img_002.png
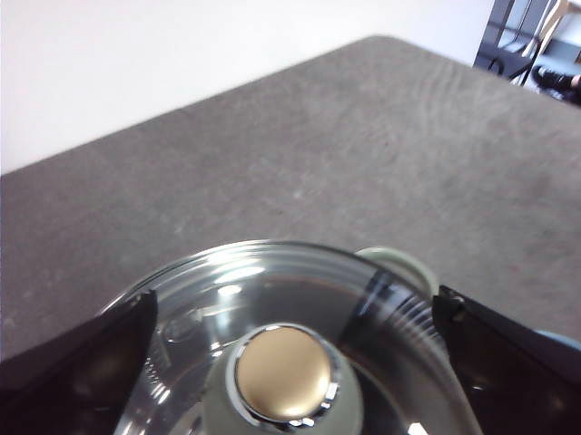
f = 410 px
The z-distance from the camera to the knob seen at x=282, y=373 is 174 millimeters.
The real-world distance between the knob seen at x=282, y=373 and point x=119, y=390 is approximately 81 millimeters.
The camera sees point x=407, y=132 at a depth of 665 millimeters.
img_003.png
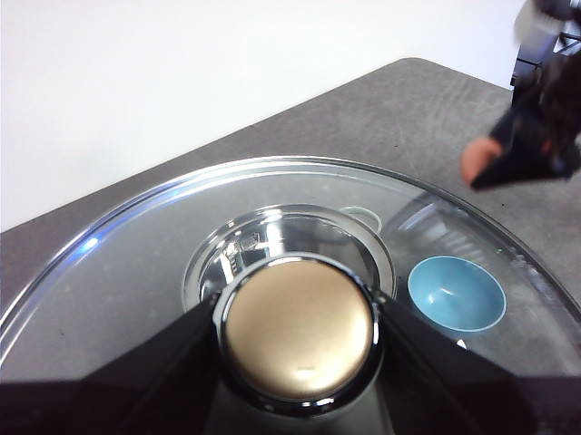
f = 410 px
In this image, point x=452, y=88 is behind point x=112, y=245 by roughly 848 millimeters.
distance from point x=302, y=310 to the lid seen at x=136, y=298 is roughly 558 millimeters
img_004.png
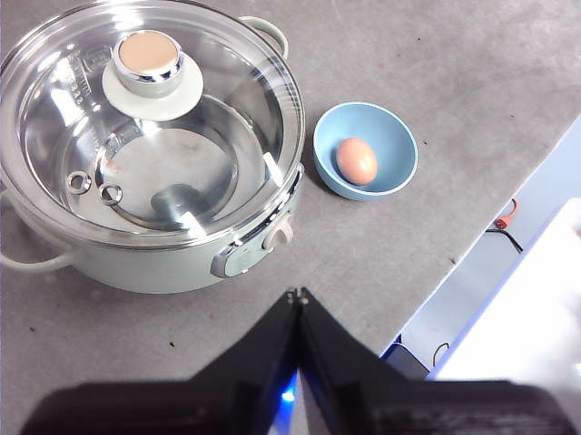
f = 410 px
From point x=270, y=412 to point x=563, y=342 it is 499 millimeters.
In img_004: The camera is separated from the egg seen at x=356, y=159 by 468 millimeters.
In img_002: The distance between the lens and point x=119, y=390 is 107 millimeters.
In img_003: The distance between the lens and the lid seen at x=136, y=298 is 596 millimeters.
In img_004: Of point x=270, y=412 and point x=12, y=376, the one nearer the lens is point x=270, y=412.
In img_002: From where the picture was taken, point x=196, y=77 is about 697 millimeters away.
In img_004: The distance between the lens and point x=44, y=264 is 290 millimeters.
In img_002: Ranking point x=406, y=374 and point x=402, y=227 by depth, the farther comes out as point x=402, y=227.
